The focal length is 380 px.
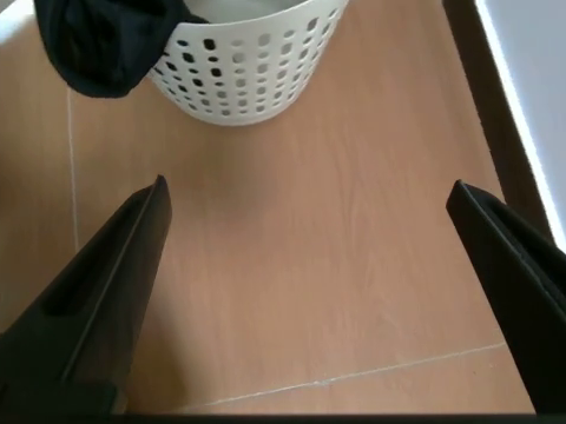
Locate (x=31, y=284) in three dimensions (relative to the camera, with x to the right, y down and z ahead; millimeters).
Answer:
(-453, 131, 687)

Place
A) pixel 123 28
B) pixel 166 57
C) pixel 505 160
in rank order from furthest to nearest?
pixel 505 160 → pixel 166 57 → pixel 123 28

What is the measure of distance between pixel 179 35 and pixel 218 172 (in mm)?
314

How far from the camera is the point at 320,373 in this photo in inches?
26.44

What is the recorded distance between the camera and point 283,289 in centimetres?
70.4

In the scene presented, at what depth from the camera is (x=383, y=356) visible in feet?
2.252

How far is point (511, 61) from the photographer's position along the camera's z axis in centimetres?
70.8

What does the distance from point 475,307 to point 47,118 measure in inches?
35.66

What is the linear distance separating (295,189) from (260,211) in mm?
81

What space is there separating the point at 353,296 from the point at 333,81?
0.437 m

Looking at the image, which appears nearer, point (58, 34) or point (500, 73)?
point (58, 34)

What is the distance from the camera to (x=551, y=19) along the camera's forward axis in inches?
24.03

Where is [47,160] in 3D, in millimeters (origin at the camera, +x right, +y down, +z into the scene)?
(-456, -99, 742)

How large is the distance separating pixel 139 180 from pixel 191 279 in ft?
0.711

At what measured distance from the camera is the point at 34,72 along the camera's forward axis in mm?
786

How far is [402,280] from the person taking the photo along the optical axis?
2.353ft

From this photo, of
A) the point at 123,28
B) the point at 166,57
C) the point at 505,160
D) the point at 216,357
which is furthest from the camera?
the point at 505,160

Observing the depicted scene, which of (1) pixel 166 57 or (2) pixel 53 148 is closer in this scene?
(1) pixel 166 57

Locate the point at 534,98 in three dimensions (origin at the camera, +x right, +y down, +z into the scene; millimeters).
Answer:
(441, -199, 671)

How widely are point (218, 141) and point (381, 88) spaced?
35.5 centimetres

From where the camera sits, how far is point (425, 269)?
725 millimetres

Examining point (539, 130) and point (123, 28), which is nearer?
point (123, 28)

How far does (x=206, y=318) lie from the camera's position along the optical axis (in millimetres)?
686
